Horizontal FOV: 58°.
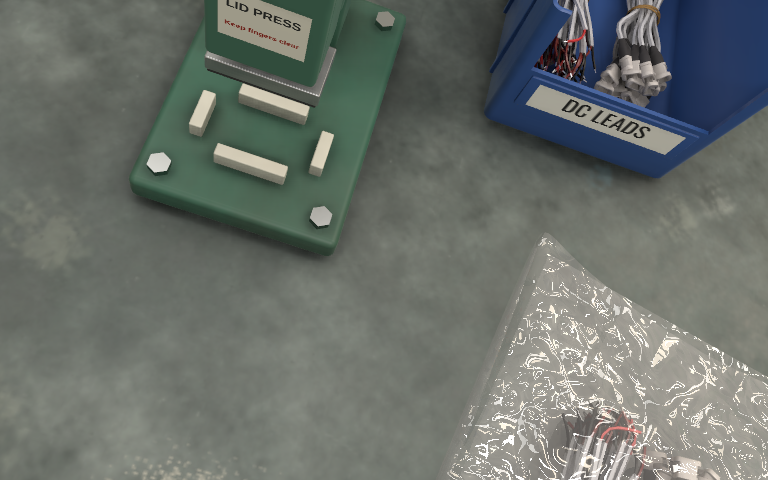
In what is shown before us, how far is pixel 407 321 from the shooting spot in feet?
1.423

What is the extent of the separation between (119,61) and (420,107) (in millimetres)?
205

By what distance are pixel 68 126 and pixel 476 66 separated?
286mm

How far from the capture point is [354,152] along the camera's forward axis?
0.443 meters

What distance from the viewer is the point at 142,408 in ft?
1.252

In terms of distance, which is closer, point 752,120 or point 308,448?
point 308,448

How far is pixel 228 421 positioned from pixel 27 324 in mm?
124

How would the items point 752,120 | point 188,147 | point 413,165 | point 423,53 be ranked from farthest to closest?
point 752,120 > point 423,53 > point 413,165 > point 188,147

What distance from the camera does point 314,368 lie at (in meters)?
0.410

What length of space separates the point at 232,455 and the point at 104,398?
7.7cm

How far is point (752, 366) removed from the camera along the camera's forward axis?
47.7 centimetres

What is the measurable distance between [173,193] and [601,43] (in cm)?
35.2

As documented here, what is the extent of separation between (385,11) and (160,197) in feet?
0.676

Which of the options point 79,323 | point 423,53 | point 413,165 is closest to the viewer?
point 79,323

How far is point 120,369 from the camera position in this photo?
15.21 inches

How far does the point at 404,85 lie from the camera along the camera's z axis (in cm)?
49.7

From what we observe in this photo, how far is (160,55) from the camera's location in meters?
0.462

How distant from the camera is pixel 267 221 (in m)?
0.414

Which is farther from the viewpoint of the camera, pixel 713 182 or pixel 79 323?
pixel 713 182

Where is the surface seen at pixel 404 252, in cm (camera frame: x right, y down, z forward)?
(1.3, 0.8, 45.0)

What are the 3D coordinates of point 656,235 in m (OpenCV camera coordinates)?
(0.197, -0.003, 0.499)

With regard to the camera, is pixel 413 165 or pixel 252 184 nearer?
pixel 252 184

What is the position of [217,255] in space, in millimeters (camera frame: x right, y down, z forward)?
(-102, 9, 422)
